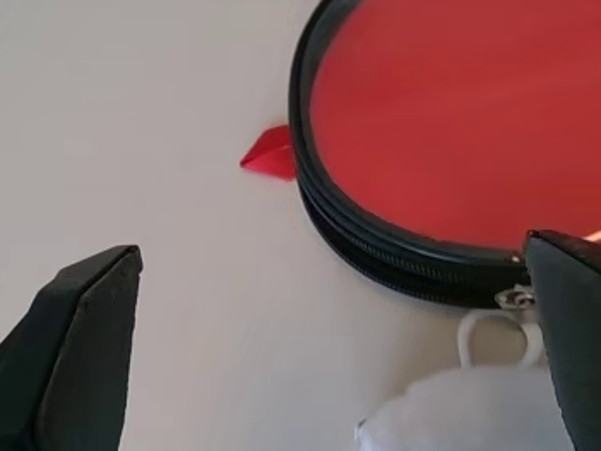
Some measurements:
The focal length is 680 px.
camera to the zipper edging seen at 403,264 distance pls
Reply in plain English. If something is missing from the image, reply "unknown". The estimated depth of the zipper edging seen at 403,264 from the camera is 22.8 cm.
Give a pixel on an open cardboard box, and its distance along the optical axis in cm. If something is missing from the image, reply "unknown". unknown
